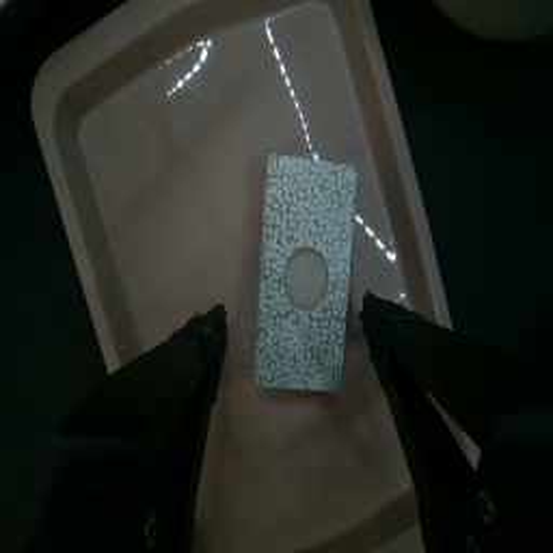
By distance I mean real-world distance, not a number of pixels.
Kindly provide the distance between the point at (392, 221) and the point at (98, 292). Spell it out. Fourteen centimetres
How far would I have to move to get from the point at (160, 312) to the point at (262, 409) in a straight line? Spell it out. Six centimetres
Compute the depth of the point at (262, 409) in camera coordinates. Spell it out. Sixteen centimetres
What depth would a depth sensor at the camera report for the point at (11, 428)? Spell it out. Sixteen centimetres
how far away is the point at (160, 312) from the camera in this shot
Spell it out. Sixteen centimetres
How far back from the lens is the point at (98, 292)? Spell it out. Fifteen centimetres
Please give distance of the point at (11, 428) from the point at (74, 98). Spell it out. Twelve centimetres
